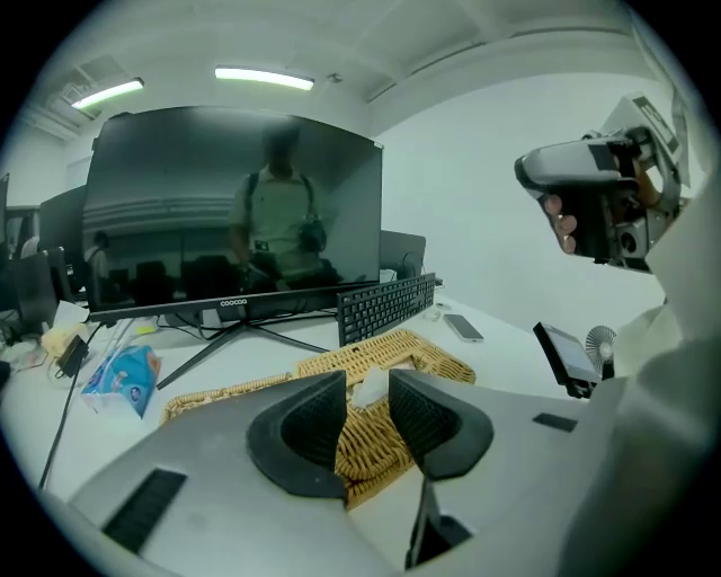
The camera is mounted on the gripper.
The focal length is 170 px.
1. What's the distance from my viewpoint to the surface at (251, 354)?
~0.283 m.
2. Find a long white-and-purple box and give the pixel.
Not visible.
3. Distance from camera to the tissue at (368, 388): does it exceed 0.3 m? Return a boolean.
False
